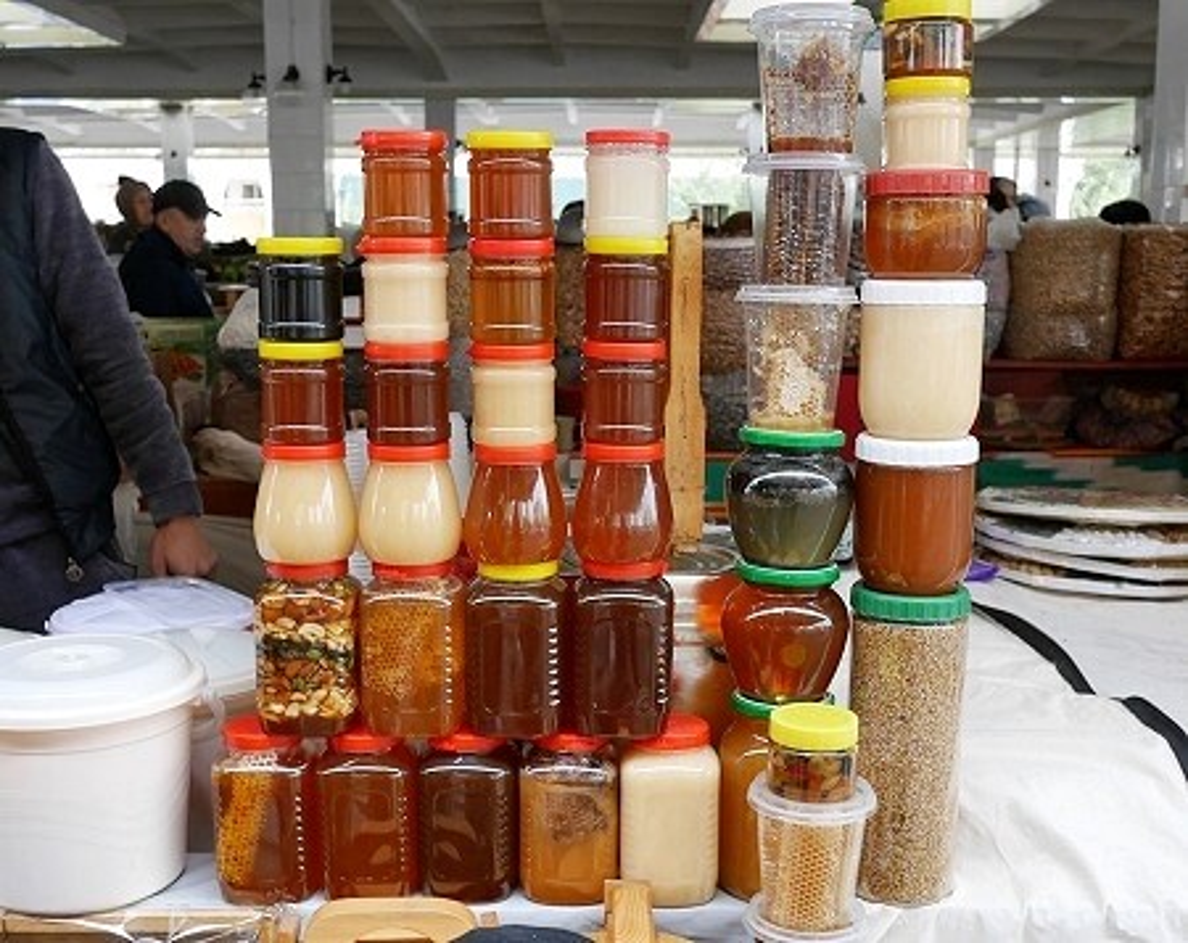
Does the glass jar of honey near (265, 817) have a width larger than 0.05 meters? (yes/no)
yes
What's the biggest dimension of the glass jar of honey near (265, 817), in meters? Number only.
0.14
Held next to each other, which is bigger, the jar with grain near (909, 738) or the red jar lid near (927, 183)?
jar with grain
